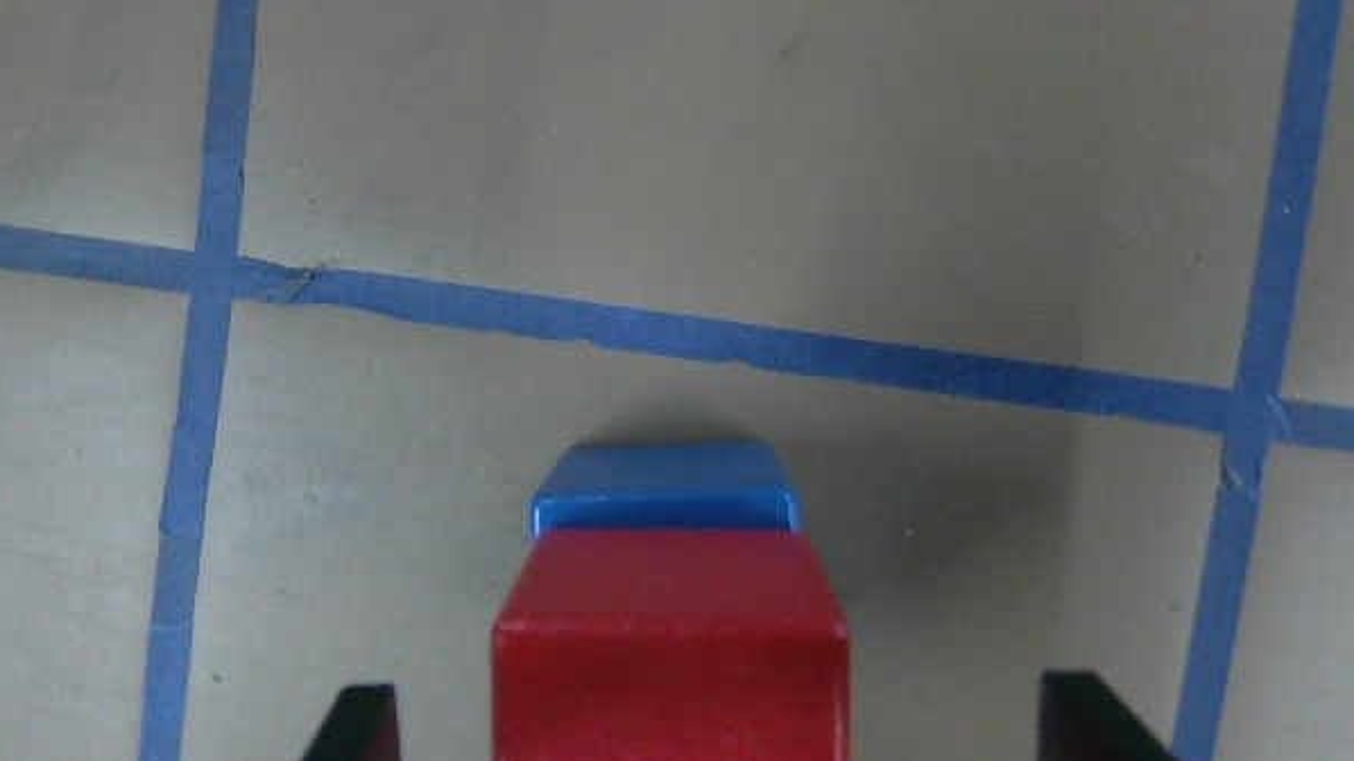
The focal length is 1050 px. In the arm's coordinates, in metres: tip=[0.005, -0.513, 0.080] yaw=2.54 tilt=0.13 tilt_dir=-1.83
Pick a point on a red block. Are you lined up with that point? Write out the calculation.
Red block: pixel (671, 721)
Where the gripper would land: (711, 700)
Offset right in the picture ≈ -0.006 m
Offset up in the picture ≈ 0.002 m
Picture right, in the arm's axes = (cos(yaw), sin(yaw)) = (cos(2.54), sin(2.54)) = (-0.824, 0.566)
Picture up, in the arm's axes = (-sin(yaw), cos(yaw)) = (-0.566, -0.824)
Move = offset right × picture right + offset up × picture up = -0.006 × (-0.824, 0.566) + 0.002 × (-0.566, -0.824) = (0.004, -0.005) m
Target = tip + move = (0.005, -0.513) + (0.004, -0.005) = (0.009, -0.518) m
Distance to move = √(0.004² + (-0.005)²) = 0.006 m
Lined up (within 0.02 m)? 0.006 < 0.02, so yes
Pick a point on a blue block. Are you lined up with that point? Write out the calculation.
Blue block: pixel (666, 483)
Where the gripper would land: (711, 700)
Offset right in the picture ≈ -0.006 m
Offset up in the picture ≈ 0.027 m
Picture right, in the arm's axes = (cos(yaw), sin(yaw)) = (cos(2.54), sin(2.54)) = (-0.824, 0.566)
Picture up, in the arm's axes = (-sin(yaw), cos(yaw)) = (-0.566, -0.824)
Move = offset right × picture right + offset up × picture up = -0.006 × (-0.824, 0.566) + 0.027 × (-0.566, -0.824) = (-0.010, -0.026) m
Target = tip + move = (0.005, -0.513) + (-0.010, -0.026) = (-0.005, -0.539) m
Distance to move = √((-0.010)² + (-0.026)²) = 0.028 m
Lined up (within 0.02 m)? 0.028 ≥ 0.02, so no
